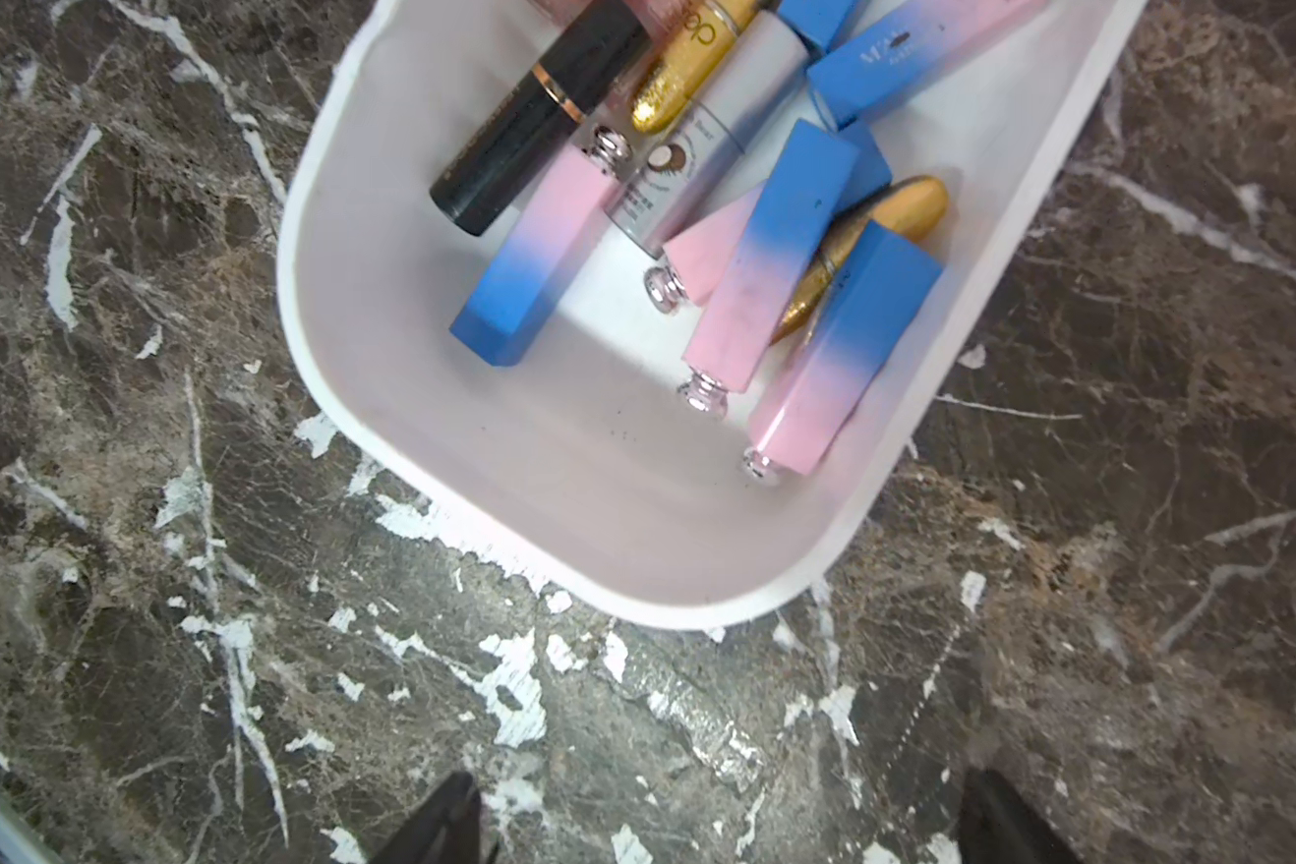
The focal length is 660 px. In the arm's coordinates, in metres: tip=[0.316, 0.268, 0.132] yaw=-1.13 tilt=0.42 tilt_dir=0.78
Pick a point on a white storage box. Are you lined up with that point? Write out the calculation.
White storage box: at (563, 445)
Spot straight below the gripper: (758, 588)
Offset right in the picture ≈ -0.070 m
Offset up in the picture ≈ 0.019 m
Picture right, in the arm's axes = (cos(yaw), sin(yaw)) = (cos(-1.13), sin(-1.13)) = (0.427, -0.904)
Picture up, in the arm's axes = (-sin(yaw), cos(yaw)) = (0.904, 0.427)
Move = offset right × picture right + offset up × picture up = -0.070 × (0.427, -0.904) + 0.019 × (0.904, 0.427) = (-0.013, 0.071) m
Target = tip + move = (0.316, 0.268) + (-0.013, 0.071) = (0.303, 0.339) m
Distance to move = √((-0.013)² + 0.071²) = 0.072 m
Lined up (within 0.02 m)? 0.072 ≥ 0.02, so no
